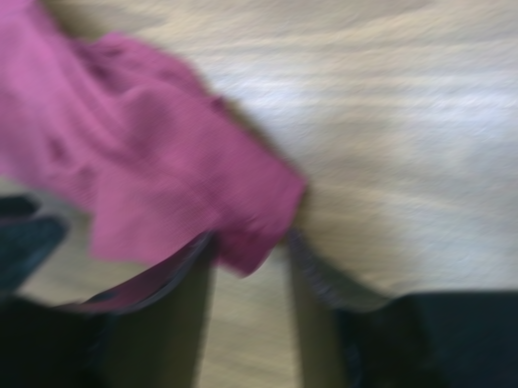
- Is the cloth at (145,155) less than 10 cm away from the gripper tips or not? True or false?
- True
